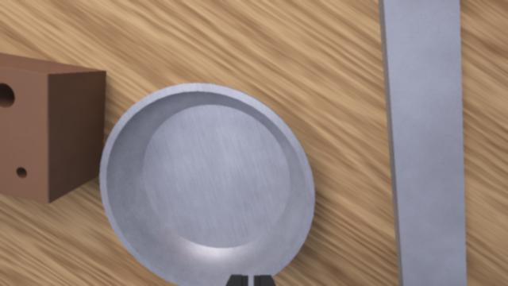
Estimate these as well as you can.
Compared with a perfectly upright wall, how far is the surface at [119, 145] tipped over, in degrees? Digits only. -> 9
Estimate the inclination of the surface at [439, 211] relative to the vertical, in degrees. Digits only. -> 90
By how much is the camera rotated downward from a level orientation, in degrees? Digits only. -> 74
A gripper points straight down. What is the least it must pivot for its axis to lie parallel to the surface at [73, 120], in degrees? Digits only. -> 0
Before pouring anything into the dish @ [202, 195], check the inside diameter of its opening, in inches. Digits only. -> 4
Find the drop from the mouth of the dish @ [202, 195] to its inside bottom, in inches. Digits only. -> 1
